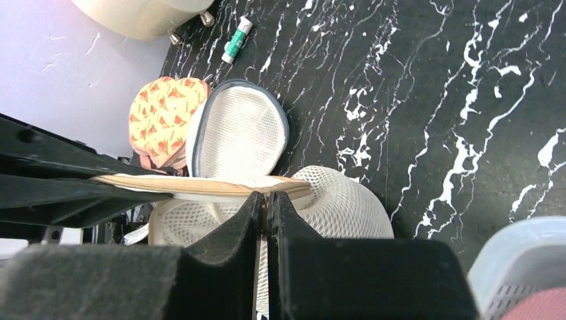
### Would the spot at pixel (469,167) be farther from the viewpoint than the spot at pixel (133,139)? (yes/no)
No.

### i need the depth for the spot at pixel (509,203)
No need to be exact. Don't use digits.
Two hundred thirty-seven millimetres.

### How far from the camera would you say the spot at pixel (255,66) is? No need to be exact. Don't use digits.
Four hundred eighty-four millimetres.

### What is the Euclidean distance between the spot at pixel (133,139) and the spot at pixel (358,275)? No need to be exact. Don't use digits.
Seven hundred forty-two millimetres.

### I'd like the distance from the camera to the spot at pixel (358,275). No need to be exact. Don't use digits.
Thirty-two millimetres.

### Tell me how far into the scene the spot at pixel (119,238) sits, measured from the camera. No need to be exact. Don't use digits.
Five hundred seven millimetres.

